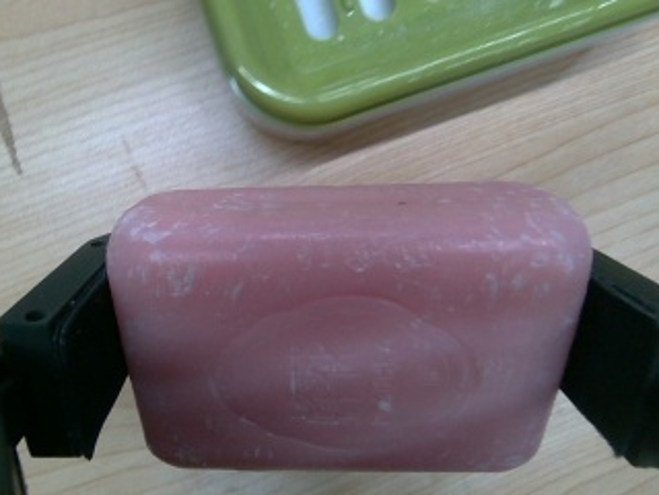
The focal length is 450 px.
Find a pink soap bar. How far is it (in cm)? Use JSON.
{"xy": [347, 316], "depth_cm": 7.1}
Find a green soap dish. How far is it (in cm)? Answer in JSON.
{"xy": [334, 60], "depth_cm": 13.0}
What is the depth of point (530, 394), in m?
0.08
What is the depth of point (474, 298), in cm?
6.9
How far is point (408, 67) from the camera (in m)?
0.12
